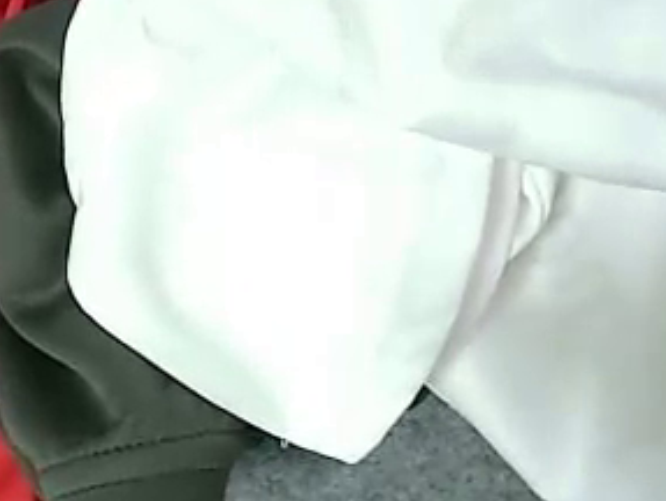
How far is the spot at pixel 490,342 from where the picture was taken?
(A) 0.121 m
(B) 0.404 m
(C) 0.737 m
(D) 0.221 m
(D)
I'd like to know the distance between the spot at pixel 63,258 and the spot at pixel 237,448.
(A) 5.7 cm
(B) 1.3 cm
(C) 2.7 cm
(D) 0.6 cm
(A)
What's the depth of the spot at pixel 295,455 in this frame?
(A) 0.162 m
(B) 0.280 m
(B)
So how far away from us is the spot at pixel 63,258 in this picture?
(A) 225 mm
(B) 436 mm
(A)
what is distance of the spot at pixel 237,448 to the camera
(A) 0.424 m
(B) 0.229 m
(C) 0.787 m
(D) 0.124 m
(B)
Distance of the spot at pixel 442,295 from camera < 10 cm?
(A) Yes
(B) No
(B)
